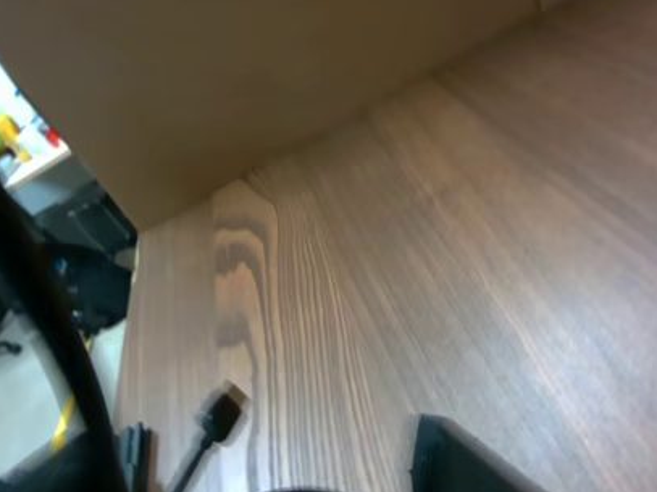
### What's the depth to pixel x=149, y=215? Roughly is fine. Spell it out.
eighty-two centimetres

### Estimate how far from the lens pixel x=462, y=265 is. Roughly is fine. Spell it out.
fifty centimetres

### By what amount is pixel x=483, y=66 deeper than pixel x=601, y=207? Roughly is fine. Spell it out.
twenty-four centimetres

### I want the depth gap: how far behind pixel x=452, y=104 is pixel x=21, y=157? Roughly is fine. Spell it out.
one hundred sixteen centimetres

